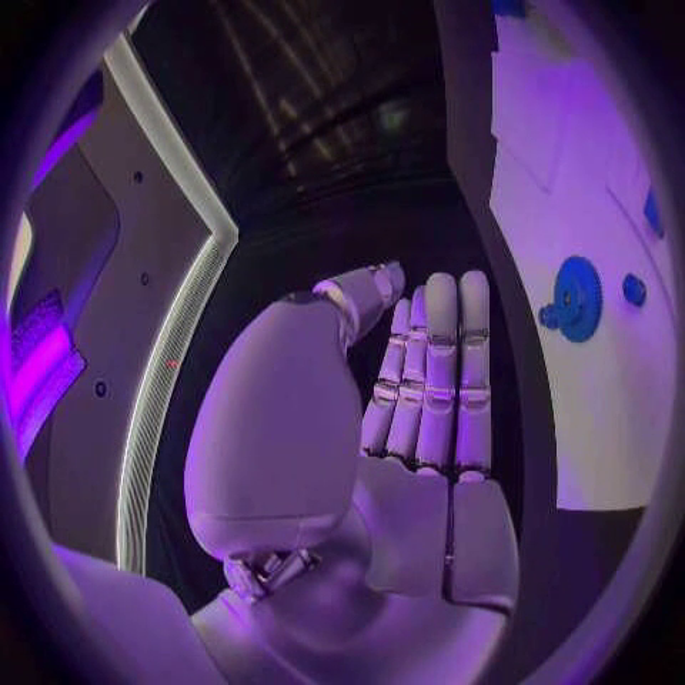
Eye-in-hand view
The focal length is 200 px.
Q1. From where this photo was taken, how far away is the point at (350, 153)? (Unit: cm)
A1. Roughly 89.5cm from the viewpoint.

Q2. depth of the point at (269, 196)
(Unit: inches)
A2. Roughly 48.3in from the viewpoint.

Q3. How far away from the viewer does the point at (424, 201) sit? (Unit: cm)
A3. Maybe 80.5cm.

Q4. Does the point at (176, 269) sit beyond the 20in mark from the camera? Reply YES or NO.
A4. YES

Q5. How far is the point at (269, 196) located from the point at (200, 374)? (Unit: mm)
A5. Approximately 1113mm.

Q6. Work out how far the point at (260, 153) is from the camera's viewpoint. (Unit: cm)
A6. 98.9cm or so.

